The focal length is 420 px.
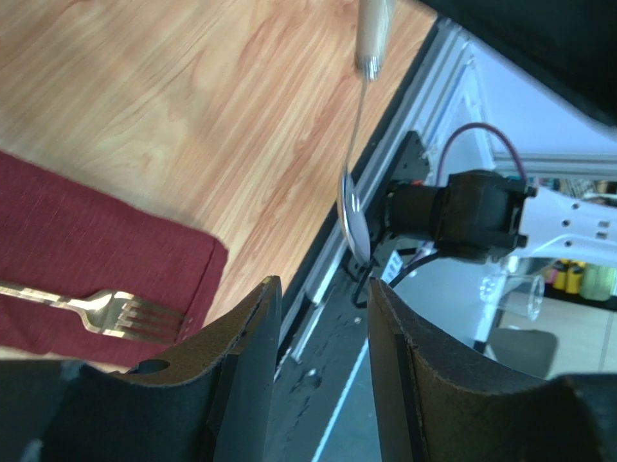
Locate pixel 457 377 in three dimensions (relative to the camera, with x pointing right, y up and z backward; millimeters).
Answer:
(24, -24, -66)

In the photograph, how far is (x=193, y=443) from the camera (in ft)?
0.185

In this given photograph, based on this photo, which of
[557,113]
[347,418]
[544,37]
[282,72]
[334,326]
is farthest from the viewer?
[557,113]

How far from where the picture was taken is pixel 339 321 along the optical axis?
44.1 cm

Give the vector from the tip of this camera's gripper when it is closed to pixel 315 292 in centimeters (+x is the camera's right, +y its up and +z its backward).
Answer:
(0.2, -4.1, -26.1)

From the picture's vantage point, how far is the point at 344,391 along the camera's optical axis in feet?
1.524

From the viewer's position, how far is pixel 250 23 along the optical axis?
0.309 metres

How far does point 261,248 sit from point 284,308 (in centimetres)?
7.1

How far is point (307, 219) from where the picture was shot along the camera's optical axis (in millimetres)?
387

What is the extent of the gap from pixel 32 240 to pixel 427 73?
476 millimetres

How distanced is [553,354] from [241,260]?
6.229ft

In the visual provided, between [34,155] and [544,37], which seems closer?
[544,37]

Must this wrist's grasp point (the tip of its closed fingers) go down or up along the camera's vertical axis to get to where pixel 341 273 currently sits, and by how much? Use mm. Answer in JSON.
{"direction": "down", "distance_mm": 24}

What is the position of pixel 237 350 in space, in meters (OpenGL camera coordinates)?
(-0.014, -0.023, -0.082)

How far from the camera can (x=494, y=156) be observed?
73.2 centimetres

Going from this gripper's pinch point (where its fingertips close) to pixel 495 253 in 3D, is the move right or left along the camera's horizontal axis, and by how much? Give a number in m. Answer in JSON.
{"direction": "right", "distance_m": 0.169}

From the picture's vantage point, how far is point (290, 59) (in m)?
0.344

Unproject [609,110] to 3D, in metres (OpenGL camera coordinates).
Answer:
(0.080, 0.032, -0.106)

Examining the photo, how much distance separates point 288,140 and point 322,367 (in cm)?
23.2

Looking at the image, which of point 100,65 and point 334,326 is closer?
point 100,65

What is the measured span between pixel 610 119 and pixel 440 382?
0.092m

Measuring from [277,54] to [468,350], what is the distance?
0.304m

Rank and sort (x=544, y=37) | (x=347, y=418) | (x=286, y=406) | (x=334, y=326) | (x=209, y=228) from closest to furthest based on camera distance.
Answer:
(x=544, y=37)
(x=209, y=228)
(x=286, y=406)
(x=334, y=326)
(x=347, y=418)

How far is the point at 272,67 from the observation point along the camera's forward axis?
0.331 metres

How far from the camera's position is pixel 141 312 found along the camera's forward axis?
25.0cm

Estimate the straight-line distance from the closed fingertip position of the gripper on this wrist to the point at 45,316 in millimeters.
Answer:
153

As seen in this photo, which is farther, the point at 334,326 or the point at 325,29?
the point at 334,326
